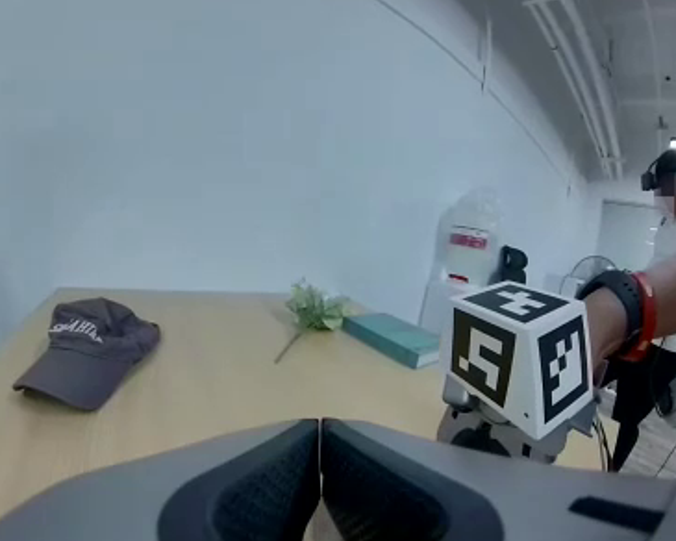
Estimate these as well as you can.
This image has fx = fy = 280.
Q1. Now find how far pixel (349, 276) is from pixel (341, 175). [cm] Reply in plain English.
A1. Roughly 47 centimetres in a straight line.

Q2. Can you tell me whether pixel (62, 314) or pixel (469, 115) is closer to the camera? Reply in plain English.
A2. Looks like pixel (62, 314).

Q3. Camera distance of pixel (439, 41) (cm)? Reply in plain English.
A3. Depth: 144 centimetres.

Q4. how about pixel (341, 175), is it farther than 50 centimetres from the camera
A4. Yes

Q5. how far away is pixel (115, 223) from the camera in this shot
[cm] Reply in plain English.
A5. It's about 75 centimetres away.

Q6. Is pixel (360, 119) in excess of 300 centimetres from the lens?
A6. No

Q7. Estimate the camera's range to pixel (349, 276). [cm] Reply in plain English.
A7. I'd estimate 134 centimetres.

